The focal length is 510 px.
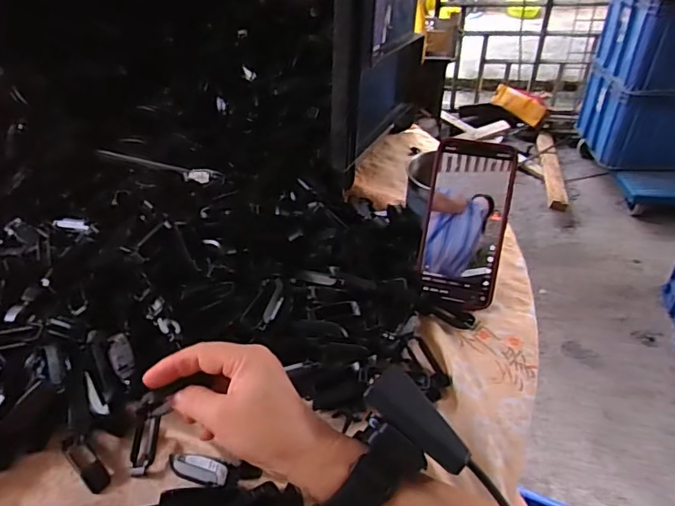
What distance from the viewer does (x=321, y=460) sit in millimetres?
301

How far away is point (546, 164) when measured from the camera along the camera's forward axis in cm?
232.2

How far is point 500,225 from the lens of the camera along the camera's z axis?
495 millimetres

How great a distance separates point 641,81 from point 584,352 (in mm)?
1035

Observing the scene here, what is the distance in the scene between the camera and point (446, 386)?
436 millimetres

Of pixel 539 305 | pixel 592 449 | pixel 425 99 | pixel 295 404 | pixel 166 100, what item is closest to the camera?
pixel 295 404

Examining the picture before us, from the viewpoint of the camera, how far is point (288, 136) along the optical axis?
2.038 feet

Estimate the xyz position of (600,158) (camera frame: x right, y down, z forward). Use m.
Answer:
(1.115, -0.399, 2.149)

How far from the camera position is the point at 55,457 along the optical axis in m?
0.393

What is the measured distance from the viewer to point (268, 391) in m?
0.313

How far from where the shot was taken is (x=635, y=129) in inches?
72.73

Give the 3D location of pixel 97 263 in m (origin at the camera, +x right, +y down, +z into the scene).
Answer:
(-0.213, 0.009, 0.453)

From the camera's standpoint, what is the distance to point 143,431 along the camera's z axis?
39.7 cm

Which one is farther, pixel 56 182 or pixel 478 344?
pixel 56 182

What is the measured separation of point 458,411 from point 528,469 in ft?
3.192

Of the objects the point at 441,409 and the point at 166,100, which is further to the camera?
the point at 166,100

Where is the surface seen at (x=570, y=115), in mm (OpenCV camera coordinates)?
(1180, -695, 2569)

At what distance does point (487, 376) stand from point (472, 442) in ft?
0.236

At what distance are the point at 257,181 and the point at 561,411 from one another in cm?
111.8

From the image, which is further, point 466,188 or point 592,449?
point 592,449

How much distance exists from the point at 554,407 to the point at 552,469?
15.1 centimetres

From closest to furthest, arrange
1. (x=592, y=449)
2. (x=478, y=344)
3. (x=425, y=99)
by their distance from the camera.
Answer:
(x=478, y=344) < (x=592, y=449) < (x=425, y=99)

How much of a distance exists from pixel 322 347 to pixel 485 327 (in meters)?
0.167
